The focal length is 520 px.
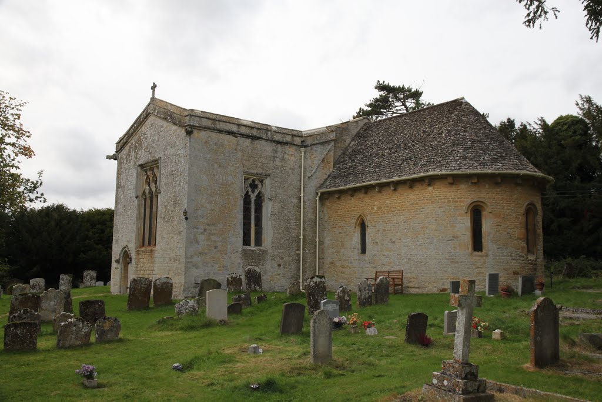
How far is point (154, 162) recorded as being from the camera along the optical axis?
2380 cm

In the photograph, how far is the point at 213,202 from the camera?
21844 millimetres

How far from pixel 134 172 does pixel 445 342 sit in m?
17.9

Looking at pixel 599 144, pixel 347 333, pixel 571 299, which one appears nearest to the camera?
pixel 347 333

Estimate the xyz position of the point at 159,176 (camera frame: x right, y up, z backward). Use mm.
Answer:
(-6295, 1095, -23156)

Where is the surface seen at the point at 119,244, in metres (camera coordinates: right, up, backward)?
(-8.75, -2.10, -25.19)

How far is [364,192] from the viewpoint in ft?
76.5

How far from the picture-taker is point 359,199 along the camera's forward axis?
77.5 ft

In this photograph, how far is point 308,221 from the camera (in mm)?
24828

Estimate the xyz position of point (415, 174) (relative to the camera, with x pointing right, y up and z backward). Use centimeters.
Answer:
(463, 107, -2105)

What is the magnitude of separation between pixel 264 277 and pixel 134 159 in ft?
28.5

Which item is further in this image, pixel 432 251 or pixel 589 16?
pixel 432 251

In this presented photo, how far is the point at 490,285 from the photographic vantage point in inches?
746

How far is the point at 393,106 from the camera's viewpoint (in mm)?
46438

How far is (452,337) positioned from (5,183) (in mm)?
18113

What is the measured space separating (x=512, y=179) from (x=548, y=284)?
590cm

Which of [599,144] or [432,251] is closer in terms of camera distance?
[432,251]

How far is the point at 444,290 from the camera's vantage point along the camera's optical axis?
799 inches

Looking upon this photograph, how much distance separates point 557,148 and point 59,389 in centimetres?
3649

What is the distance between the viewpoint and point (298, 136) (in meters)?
25.1

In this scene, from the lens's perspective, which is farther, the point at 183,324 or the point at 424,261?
the point at 424,261

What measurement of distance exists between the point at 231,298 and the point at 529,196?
12.5 meters

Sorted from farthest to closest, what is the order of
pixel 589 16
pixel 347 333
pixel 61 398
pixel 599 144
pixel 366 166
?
pixel 599 144 > pixel 366 166 > pixel 347 333 > pixel 589 16 > pixel 61 398
